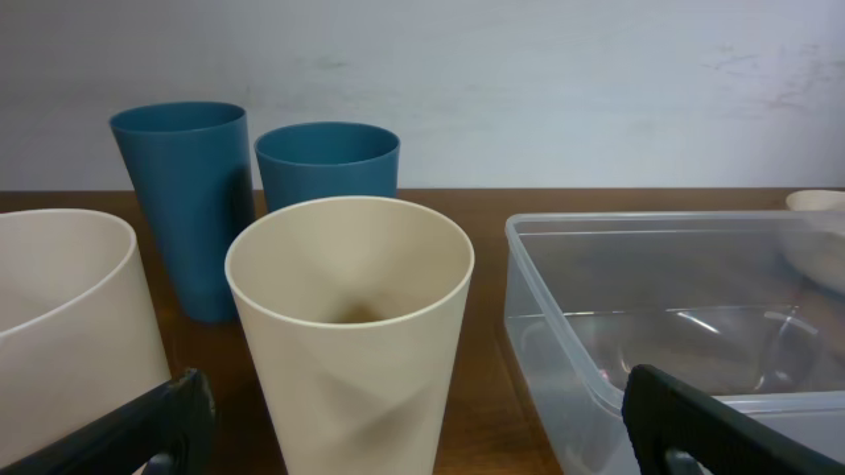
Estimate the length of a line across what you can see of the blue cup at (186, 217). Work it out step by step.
Physical span ≈ 17.9 cm
Endpoints: (176, 104), (196, 319)
Span in the image = √((196 − 176)² + (319 − 104)²) = 216 px
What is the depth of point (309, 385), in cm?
14.6
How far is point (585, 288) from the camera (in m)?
0.37
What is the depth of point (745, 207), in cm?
64.4
